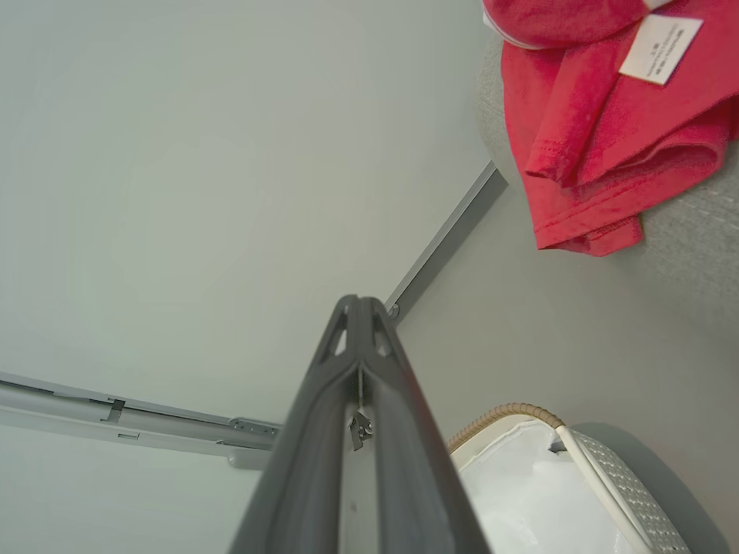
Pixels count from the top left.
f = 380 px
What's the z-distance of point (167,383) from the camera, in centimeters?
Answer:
Around 78.4 centimeters.
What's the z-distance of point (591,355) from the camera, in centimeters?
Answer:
Around 50.3 centimeters.
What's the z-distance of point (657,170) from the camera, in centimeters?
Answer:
Around 17.5 centimeters.
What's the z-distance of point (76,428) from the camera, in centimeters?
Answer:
Around 64.7 centimeters.
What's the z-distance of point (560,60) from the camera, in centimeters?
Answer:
Around 22.0 centimeters.
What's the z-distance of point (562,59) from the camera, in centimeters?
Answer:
Around 21.5 centimeters.
